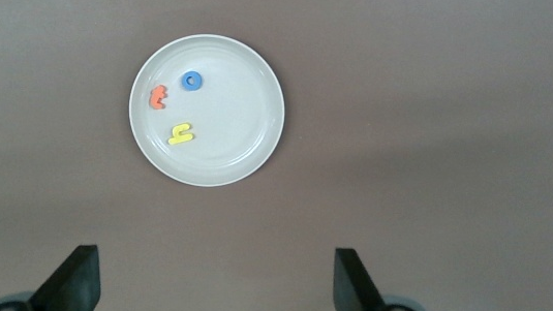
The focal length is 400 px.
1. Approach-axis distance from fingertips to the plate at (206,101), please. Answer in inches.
14.7 inches from the fingertips.
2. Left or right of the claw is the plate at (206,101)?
Looks like left.
